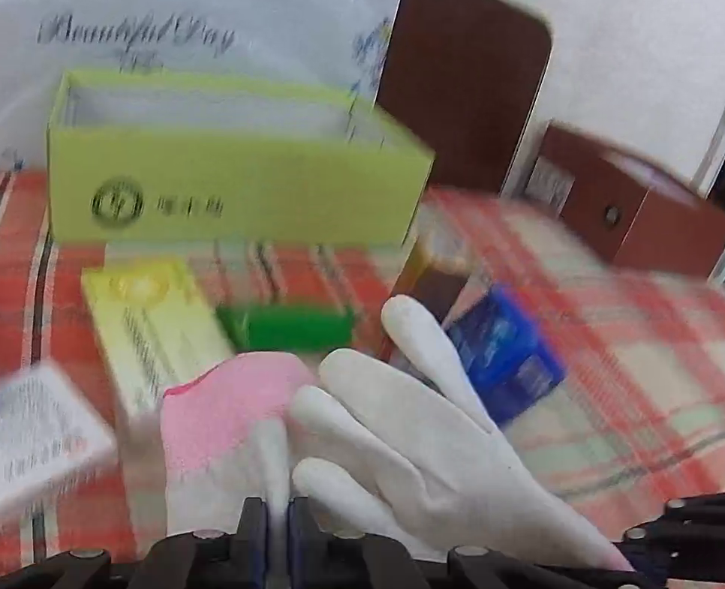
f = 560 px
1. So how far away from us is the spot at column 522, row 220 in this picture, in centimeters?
About 61.9 centimeters.
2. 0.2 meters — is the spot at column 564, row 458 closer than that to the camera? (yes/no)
No.
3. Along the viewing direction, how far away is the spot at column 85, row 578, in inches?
About 2.9 inches.
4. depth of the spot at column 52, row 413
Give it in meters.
About 0.215 meters.
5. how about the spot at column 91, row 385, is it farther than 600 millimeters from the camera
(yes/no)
No.
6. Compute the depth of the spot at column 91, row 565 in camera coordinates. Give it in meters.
About 0.080 meters.
